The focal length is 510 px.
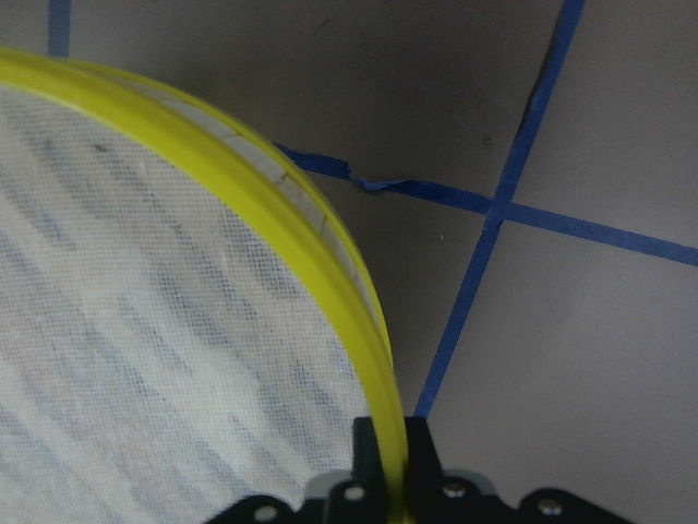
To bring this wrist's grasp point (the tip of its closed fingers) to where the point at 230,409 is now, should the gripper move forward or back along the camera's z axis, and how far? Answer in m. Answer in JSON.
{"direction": "forward", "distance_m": 0.040}

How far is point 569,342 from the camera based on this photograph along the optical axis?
1.010 ft

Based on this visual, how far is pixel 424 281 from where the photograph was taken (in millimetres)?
293

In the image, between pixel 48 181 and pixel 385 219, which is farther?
pixel 385 219

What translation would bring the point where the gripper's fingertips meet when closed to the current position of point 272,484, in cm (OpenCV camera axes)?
(-4.3, 3.0, 4.1)

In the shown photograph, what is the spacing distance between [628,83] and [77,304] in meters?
0.273

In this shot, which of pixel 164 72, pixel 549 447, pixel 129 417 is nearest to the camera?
pixel 129 417

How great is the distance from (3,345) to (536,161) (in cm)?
25.9

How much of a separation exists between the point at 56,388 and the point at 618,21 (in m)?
0.302

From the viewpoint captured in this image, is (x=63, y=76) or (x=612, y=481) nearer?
(x=63, y=76)

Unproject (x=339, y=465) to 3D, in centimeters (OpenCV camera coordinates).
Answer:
(-0.4, 7.3, 18.1)

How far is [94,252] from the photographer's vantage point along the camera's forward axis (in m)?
0.191

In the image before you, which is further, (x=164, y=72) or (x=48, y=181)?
(x=164, y=72)

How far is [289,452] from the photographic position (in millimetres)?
196

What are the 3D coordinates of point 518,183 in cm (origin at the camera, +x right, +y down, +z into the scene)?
(8.9, -4.2, 27.1)

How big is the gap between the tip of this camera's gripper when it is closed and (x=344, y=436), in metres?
0.024

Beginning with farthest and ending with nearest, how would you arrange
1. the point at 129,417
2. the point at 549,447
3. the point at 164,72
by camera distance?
the point at 549,447, the point at 164,72, the point at 129,417

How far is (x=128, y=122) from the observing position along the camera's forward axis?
120mm

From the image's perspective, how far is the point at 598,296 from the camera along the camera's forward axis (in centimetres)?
29.7

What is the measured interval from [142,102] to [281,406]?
4.68 inches

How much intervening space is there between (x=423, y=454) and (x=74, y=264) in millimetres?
147

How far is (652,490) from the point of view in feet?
1.157

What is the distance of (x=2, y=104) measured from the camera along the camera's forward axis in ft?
0.545

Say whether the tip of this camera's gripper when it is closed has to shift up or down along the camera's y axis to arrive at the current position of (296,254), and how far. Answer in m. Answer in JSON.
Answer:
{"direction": "up", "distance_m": 0.059}

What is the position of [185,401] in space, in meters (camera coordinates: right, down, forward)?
(-0.067, 0.056, 0.205)

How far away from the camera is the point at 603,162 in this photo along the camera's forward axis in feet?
0.877

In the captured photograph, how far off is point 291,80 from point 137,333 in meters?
0.140
